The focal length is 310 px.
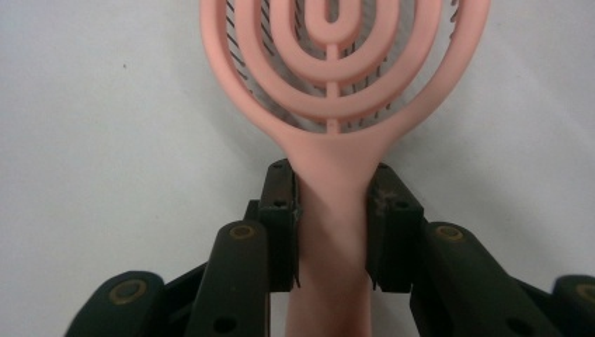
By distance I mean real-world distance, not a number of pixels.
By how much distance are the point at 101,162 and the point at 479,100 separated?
14.1 centimetres

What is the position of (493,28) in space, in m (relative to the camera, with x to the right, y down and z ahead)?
(0.074, -0.053, 0.114)

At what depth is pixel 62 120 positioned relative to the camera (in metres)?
0.110

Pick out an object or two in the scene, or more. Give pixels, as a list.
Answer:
- brush [330,84]

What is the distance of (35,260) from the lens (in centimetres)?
10.8

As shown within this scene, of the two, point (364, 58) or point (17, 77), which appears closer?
point (364, 58)

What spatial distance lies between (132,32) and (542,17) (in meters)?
0.154

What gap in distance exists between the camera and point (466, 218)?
111 millimetres

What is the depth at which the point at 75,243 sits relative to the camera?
10.8 cm

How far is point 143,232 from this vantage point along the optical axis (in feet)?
0.357

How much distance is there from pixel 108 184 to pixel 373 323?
10.6 cm

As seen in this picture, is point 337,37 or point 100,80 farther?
point 100,80

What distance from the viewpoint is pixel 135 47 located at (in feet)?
0.368

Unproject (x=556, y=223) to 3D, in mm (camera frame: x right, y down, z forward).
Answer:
(95, 20, 111)

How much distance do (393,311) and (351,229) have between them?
47 mm

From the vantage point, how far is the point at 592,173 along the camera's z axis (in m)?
0.112

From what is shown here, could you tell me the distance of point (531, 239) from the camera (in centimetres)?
11.0
